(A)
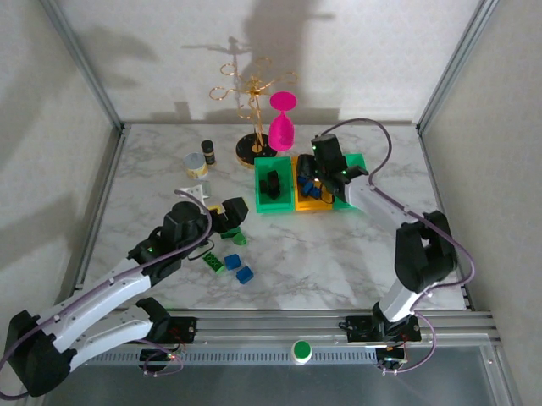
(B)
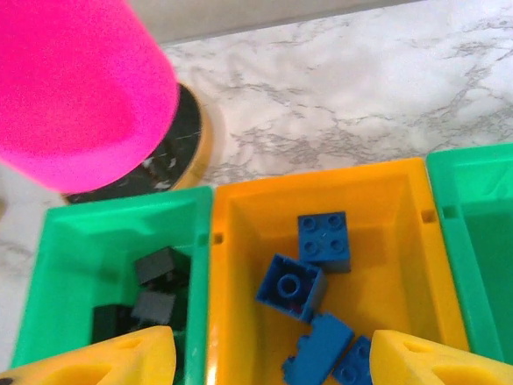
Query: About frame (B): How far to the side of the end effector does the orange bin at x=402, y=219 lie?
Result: 7.9 centimeters to the right.
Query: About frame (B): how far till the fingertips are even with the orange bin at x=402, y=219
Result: About 12.1 centimeters.
